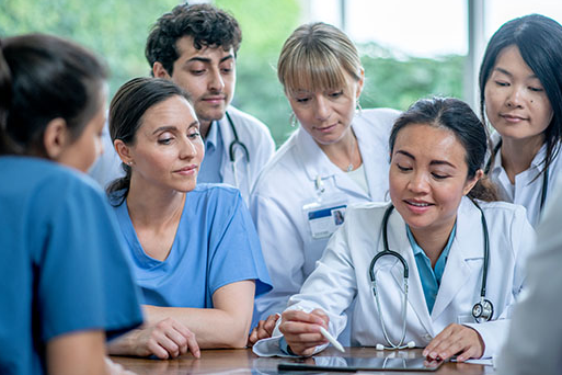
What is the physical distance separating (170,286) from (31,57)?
3.05ft

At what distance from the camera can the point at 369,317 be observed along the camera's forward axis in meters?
1.94

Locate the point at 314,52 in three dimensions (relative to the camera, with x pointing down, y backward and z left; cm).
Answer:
(-44, -239, -11)

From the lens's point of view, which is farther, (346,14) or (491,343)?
(346,14)

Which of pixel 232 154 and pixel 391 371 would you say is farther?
pixel 232 154

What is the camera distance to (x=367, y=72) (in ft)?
15.2

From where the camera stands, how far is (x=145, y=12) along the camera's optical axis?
509cm

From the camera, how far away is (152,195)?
2.12 meters

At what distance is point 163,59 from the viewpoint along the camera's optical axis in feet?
8.95

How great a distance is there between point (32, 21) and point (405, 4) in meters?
2.50

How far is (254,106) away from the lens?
5.24 m

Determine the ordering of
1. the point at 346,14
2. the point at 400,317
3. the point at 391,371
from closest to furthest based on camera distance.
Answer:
the point at 391,371, the point at 400,317, the point at 346,14

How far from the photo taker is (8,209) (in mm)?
1162

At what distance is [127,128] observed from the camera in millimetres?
2132

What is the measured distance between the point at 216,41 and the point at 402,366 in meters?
1.53

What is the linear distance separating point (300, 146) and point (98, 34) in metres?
2.92

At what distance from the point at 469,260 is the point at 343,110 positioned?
0.76 m

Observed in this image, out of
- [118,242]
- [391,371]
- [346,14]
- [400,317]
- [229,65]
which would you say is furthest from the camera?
[346,14]

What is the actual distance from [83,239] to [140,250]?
2.82 ft

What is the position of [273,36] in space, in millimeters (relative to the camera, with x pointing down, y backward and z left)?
(-1123, -5427, 57)

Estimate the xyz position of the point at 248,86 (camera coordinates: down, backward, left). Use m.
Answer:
(-0.73, -5.27, 0.24)

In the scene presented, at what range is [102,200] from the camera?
1246 millimetres

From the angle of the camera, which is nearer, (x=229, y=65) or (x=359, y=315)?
(x=359, y=315)
